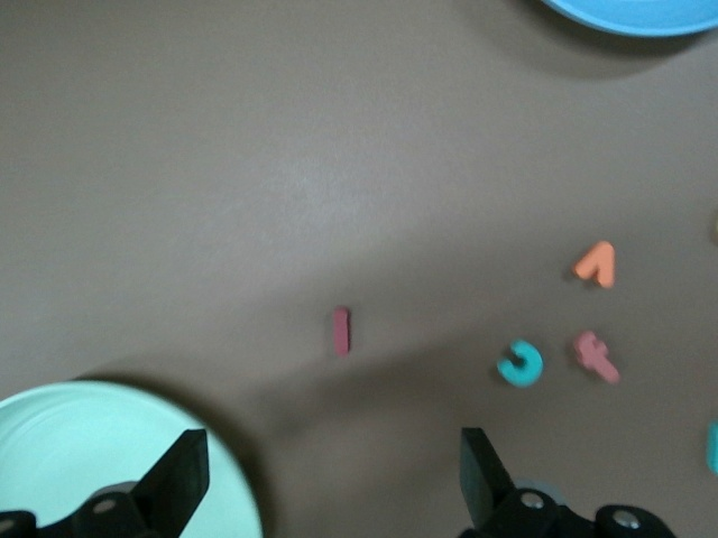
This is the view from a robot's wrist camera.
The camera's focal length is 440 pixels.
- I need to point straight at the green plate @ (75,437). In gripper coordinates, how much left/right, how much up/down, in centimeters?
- The sideways and vertical offset from the gripper's axis to the green plate @ (75,437) is 16.4 cm left and 4.6 cm down.
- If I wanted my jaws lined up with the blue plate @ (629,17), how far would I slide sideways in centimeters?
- To be in line with the blue plate @ (629,17), the fingertips should slide 15.9 cm right.
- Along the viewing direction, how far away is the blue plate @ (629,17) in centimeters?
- The depth of the blue plate @ (629,17) is 24.0 cm.
